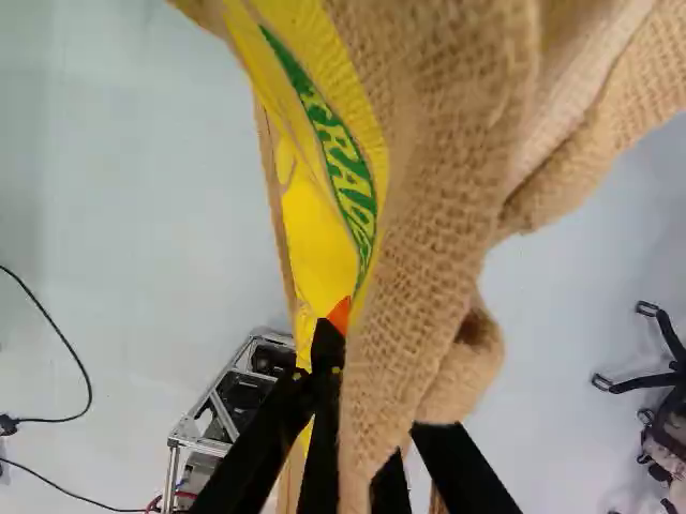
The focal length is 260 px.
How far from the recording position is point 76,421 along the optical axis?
1186 mm

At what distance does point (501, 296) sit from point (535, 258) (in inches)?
7.85

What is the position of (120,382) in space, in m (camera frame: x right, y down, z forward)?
(-1.058, 0.526, 1.140)

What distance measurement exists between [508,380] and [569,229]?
70.2 centimetres

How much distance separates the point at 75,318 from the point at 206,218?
756 millimetres

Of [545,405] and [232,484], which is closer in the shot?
[232,484]

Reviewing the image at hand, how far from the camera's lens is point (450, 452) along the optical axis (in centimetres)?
9.4

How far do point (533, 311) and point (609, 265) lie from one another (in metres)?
0.356

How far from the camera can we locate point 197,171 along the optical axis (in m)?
0.941

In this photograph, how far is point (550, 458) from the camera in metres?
1.270

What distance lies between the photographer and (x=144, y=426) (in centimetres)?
119.2

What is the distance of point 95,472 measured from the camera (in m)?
1.252

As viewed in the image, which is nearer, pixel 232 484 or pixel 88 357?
pixel 232 484

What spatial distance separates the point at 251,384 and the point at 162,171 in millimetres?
833

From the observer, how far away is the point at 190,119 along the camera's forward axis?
89.9 cm

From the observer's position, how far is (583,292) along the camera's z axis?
1.068 m

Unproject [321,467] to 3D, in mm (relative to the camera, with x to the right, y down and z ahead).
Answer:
(-11, 69, 87)

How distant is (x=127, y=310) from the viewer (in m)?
1.064

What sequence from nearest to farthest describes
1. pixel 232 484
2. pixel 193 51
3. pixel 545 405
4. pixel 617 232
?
pixel 232 484, pixel 193 51, pixel 617 232, pixel 545 405

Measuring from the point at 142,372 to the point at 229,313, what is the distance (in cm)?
51.2

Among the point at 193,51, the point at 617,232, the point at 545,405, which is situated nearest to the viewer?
the point at 193,51

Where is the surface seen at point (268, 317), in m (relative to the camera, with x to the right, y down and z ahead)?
(-0.356, 0.212, 1.079)

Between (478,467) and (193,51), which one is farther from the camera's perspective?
(193,51)
